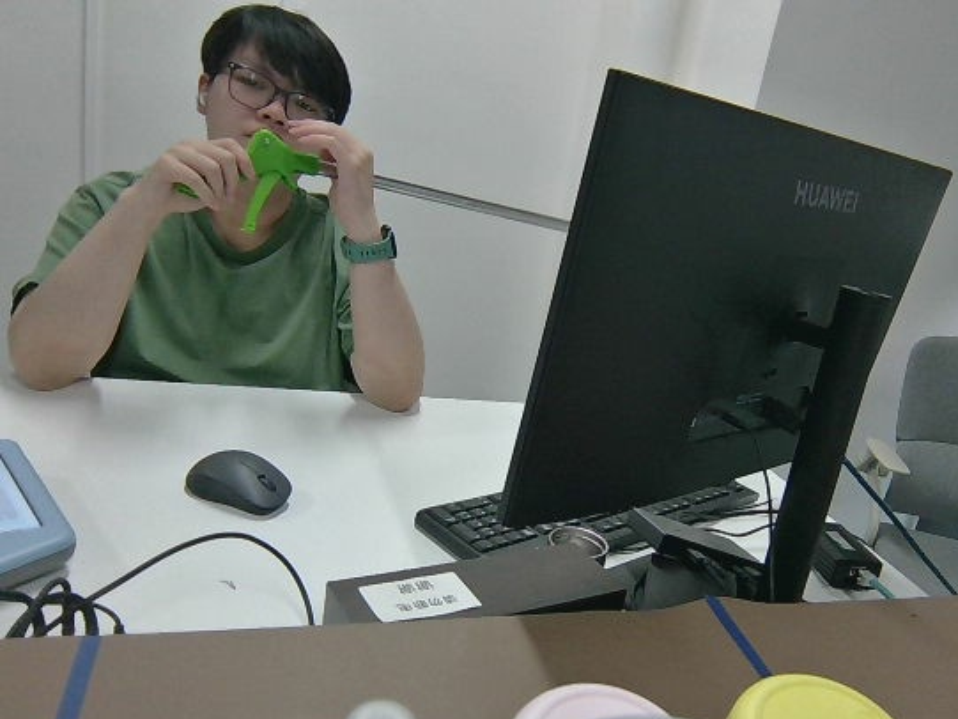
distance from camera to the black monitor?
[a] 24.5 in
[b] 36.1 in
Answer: [a]
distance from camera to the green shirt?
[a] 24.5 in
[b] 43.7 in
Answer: [b]
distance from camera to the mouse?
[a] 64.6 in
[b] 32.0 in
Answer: [b]
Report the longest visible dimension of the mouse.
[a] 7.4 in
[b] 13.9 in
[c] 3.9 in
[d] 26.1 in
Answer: [c]
